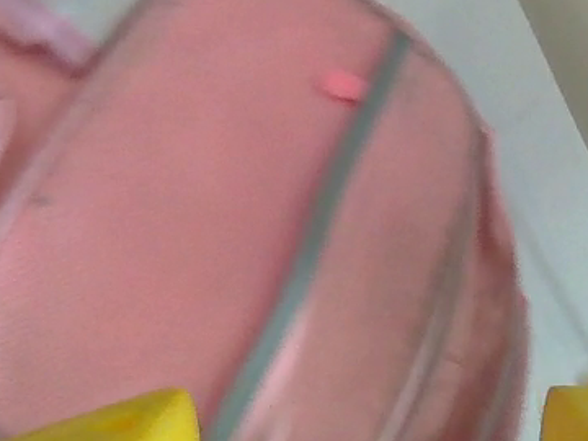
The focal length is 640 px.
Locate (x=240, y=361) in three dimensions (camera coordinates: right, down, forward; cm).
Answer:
(-1.7, 4.8, 22.4)

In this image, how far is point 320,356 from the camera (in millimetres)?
241

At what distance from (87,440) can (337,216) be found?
18.5 centimetres

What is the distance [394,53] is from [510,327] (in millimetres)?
145

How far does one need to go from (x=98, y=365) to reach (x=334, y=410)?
85mm

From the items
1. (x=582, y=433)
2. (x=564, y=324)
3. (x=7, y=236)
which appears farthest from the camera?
(x=564, y=324)

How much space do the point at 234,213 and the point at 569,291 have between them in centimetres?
33.9

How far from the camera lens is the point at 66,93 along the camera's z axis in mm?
232

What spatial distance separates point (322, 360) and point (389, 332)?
0.036 metres

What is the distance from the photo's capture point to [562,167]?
530 millimetres

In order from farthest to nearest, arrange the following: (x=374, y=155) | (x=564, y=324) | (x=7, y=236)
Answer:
(x=564, y=324) → (x=374, y=155) → (x=7, y=236)

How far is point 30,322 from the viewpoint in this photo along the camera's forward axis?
19.9 centimetres

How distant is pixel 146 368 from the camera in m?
0.213

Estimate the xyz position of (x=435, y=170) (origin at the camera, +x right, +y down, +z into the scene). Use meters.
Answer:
(0.066, -0.023, 0.292)

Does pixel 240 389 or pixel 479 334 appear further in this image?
pixel 479 334

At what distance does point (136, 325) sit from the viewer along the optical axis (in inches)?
8.41

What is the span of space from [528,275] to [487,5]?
24.7 cm

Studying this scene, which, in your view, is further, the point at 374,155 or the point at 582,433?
the point at 374,155

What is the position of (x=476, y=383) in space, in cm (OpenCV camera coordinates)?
(8.6, 7.7, 30.1)

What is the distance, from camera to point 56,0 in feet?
0.785

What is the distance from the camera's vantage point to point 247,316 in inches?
9.07

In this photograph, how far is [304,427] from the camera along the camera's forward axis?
0.230m
